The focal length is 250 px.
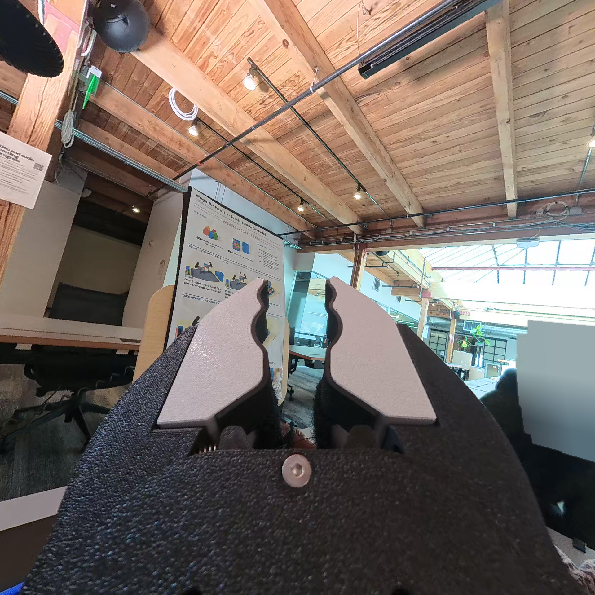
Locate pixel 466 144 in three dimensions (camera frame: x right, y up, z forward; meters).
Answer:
(1.940, 1.755, 2.871)

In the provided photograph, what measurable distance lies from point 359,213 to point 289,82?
9.095 ft

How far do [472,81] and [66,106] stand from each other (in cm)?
410.8

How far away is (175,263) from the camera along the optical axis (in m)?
4.426

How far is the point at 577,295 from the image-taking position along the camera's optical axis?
14.649 feet

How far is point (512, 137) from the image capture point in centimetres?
239.6

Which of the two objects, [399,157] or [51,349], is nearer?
[51,349]

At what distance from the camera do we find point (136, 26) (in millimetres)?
1866

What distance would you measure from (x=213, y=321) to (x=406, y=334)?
0.071 metres

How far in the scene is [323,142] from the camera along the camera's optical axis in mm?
3218

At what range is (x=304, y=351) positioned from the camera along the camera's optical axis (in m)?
2.957

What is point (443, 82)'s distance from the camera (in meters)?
2.261

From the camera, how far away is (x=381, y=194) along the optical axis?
4165 mm

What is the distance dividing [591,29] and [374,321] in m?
3.201

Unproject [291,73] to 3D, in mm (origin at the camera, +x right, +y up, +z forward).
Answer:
(-60, 2215, 2467)

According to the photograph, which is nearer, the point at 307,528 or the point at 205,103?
the point at 307,528

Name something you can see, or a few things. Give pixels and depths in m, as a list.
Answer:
- instruction poster (225, 273): 0.545 m
